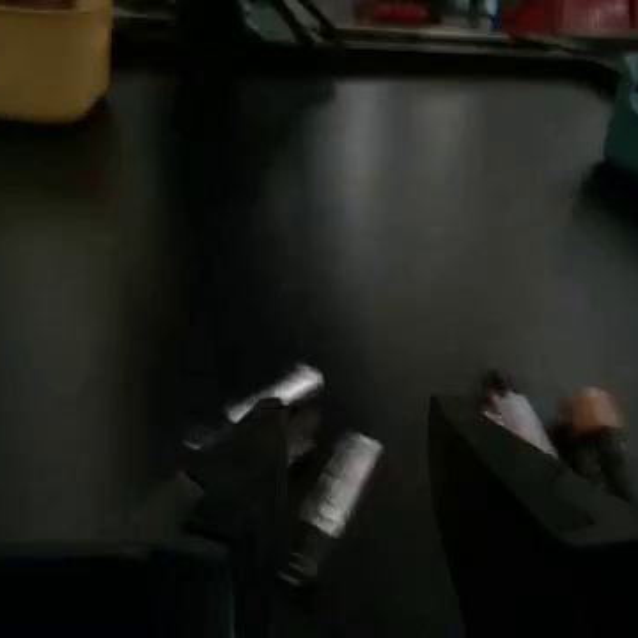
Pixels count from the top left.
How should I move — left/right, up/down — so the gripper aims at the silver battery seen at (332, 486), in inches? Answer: Left 0.0 inches, down 1.4 inches
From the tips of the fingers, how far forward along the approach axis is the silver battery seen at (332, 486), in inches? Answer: Roughly 1.1 inches
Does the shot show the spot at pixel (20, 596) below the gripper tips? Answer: Yes
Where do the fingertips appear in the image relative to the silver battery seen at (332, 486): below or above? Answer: Above
